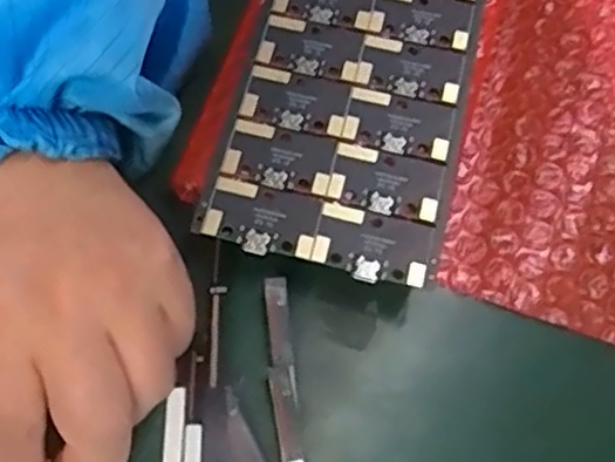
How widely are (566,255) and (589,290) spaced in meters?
0.014

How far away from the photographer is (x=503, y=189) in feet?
0.895

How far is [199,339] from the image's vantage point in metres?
0.245

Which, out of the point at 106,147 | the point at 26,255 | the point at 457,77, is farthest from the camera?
the point at 457,77

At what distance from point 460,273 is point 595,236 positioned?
0.161ft

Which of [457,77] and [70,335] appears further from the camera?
[457,77]

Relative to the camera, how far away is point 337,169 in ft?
0.815

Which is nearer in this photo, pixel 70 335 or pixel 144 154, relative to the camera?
pixel 70 335

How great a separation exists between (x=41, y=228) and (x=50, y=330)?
0.094 ft

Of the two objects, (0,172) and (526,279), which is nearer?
(0,172)

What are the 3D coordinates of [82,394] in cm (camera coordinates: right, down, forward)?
(-6.3, 4.5, 20.8)

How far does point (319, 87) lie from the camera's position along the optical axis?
25.8 cm

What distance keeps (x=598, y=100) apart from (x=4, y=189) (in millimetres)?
212

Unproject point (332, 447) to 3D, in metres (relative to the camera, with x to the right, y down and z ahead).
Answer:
(0.008, 0.070, 0.250)

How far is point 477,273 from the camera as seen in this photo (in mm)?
263

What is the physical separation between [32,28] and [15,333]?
0.086 meters

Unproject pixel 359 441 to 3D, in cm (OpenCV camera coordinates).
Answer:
(1.6, 6.8, 25.1)

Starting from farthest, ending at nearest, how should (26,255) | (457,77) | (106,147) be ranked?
(457,77), (106,147), (26,255)

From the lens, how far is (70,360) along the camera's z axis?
20.7 cm

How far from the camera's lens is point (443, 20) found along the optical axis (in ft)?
0.878

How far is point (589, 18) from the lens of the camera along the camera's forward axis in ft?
0.958

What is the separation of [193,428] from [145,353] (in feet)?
0.112

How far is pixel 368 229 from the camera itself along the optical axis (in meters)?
0.242
